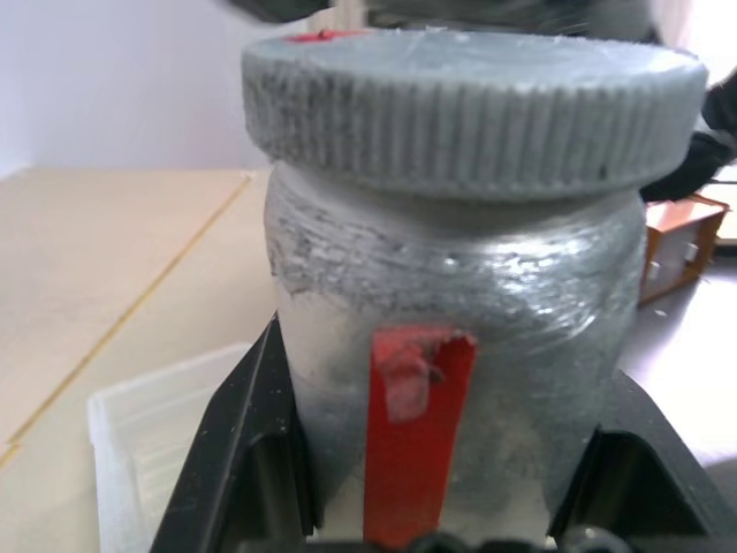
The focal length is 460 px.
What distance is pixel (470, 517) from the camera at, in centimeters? 6.1 cm
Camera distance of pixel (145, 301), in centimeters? 39.2 cm
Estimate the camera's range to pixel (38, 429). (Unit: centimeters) 27.0 cm
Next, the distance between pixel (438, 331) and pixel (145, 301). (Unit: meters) 0.394 m
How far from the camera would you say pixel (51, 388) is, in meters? 0.301 m
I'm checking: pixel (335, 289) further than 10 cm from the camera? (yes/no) no
